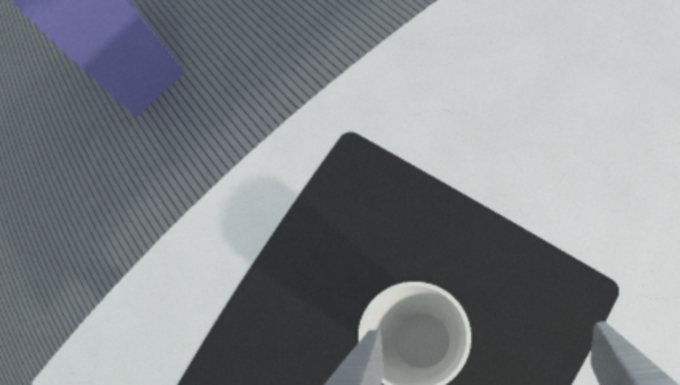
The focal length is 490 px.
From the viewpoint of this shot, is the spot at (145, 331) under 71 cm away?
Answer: Yes
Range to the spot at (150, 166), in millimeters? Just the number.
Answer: 1609
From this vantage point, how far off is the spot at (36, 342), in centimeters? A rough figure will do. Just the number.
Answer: 150
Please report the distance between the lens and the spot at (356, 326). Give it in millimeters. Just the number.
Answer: 447
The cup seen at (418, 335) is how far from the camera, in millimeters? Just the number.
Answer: 428
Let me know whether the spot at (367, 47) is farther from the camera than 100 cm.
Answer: Yes
